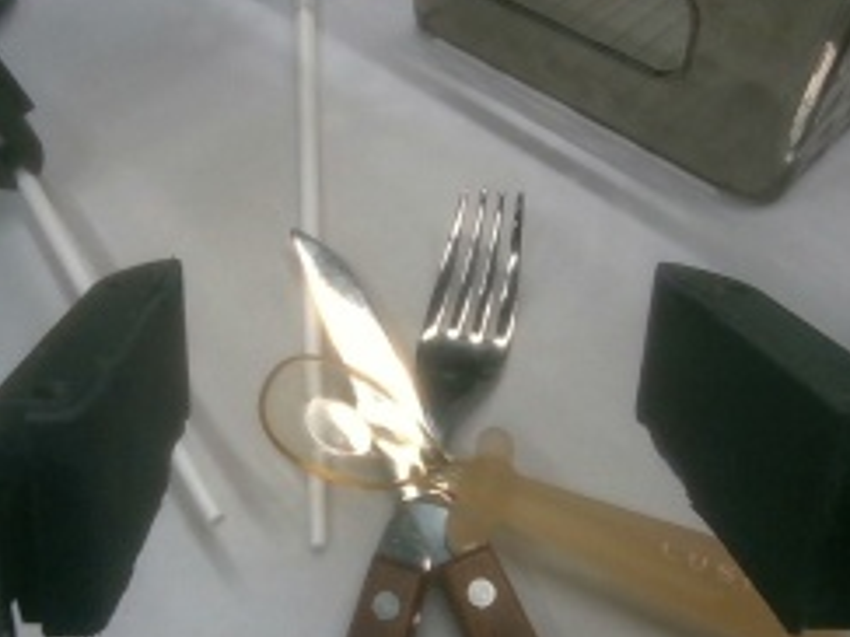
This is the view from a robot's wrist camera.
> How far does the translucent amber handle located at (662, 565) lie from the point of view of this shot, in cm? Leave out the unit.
15.3
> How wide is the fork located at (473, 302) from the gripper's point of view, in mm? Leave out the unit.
23
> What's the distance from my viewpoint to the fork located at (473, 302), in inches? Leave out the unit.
8.5
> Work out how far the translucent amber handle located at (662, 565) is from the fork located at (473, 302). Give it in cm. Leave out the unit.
8.4
